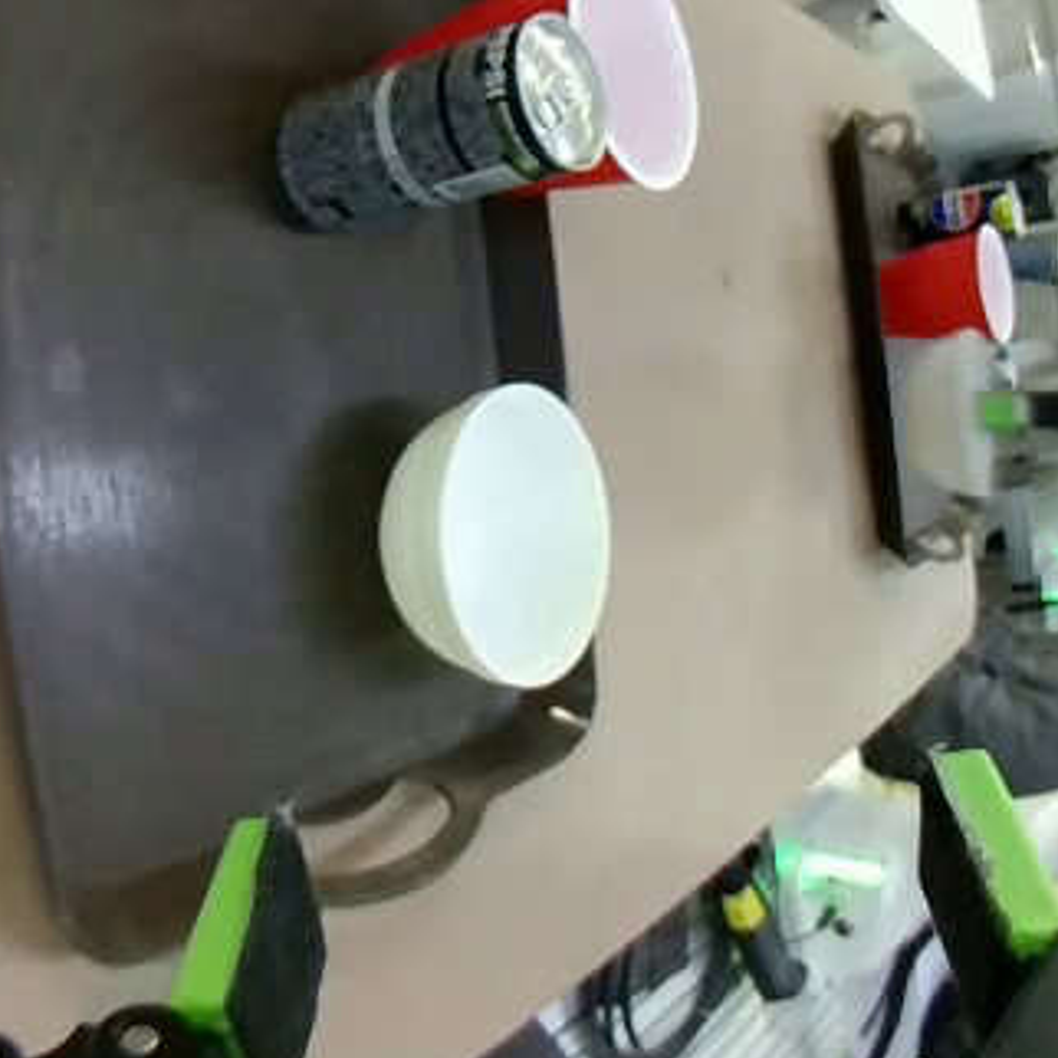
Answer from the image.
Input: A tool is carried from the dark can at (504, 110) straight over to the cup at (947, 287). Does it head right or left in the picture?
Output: Right
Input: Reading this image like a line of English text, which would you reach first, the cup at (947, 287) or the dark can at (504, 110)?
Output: The dark can
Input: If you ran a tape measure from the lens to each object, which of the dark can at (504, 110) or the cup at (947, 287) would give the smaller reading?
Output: The dark can
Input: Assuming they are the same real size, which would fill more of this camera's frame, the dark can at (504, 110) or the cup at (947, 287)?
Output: The dark can
